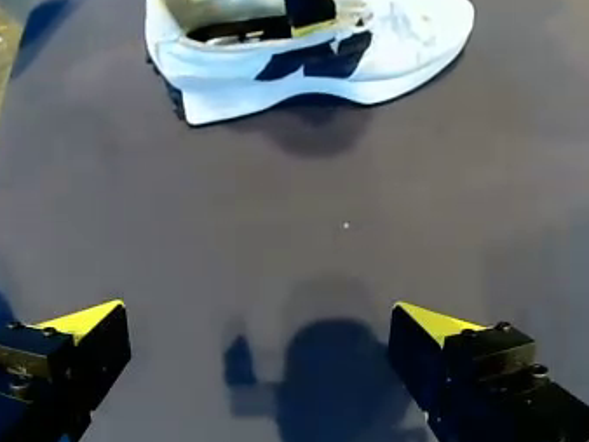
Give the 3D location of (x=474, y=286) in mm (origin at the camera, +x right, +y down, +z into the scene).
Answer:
(142, 54, 262)

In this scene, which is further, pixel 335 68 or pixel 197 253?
pixel 197 253

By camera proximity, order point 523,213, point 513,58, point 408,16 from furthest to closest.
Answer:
1. point 513,58
2. point 523,213
3. point 408,16

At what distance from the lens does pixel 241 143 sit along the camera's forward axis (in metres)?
0.306

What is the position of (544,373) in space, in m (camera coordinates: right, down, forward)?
(0.064, 0.041, 0.072)

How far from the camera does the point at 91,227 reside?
30.2 cm

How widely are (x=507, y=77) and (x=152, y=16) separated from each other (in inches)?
12.74

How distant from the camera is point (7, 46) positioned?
4.711 feet

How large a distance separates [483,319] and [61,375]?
0.278 metres

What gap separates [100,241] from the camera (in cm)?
29.8

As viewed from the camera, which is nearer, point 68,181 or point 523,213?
point 523,213

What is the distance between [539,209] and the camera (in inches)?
10.56

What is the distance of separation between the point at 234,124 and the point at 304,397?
235 mm

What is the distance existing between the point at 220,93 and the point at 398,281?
0.205 meters

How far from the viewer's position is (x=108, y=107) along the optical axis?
1.084 feet

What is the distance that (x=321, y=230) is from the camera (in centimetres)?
28.4

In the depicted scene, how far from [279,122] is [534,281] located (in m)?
0.259

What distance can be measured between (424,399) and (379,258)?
0.181 meters

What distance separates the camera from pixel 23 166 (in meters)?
0.326

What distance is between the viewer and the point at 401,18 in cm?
24.3

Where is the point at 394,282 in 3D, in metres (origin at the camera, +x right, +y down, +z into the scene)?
(0.076, 0.048, 0.269)

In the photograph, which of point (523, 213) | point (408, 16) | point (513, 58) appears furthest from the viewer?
point (513, 58)

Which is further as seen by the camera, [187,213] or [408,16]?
[187,213]
